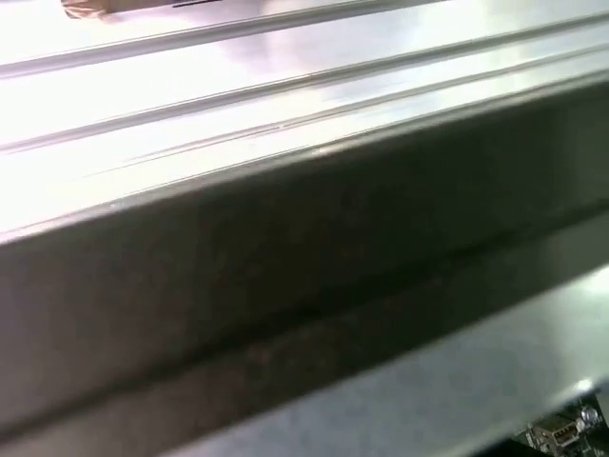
[request] Does the gap between the lens and the surface at [232, 18] exceed 100 millimeters?
a: No b: Yes
[reply] b
[request] how far away is the surface at [92, 119] from the surface at [434, 51]
a: 132 millimeters b: 92 millimeters c: 191 millimeters
[reply] c
[request] Checking: how far is the surface at [92, 119] from my camera right now?
a: 179 millimeters b: 302 millimeters
[reply] a
[request] In this picture, how far from the camera is the surface at [434, 51]?
a: 222 millimeters b: 114 millimeters
[reply] a
